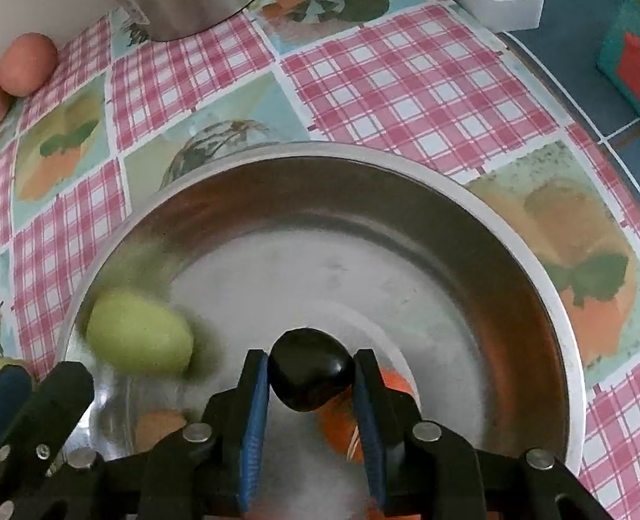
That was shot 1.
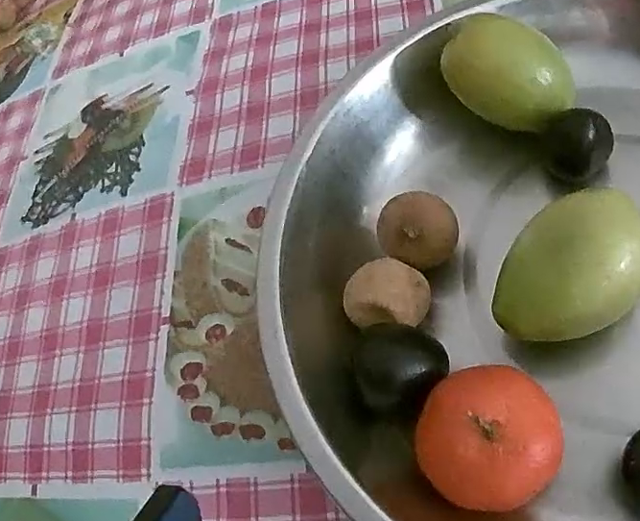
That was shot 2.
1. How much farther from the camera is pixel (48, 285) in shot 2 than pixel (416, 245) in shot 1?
10.2 centimeters
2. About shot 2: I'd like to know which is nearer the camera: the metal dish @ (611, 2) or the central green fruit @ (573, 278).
the central green fruit
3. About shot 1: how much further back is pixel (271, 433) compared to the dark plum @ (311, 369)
4.2 centimeters
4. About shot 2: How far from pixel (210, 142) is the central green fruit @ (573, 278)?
18.0 centimeters
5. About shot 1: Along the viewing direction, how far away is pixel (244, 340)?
17.5 centimeters
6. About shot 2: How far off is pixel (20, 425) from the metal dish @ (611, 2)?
30.5 centimeters
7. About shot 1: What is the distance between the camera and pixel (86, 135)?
24.5 centimeters
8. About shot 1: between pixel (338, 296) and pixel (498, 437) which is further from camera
pixel (338, 296)
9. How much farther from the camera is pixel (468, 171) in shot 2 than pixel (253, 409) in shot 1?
12.7 centimeters
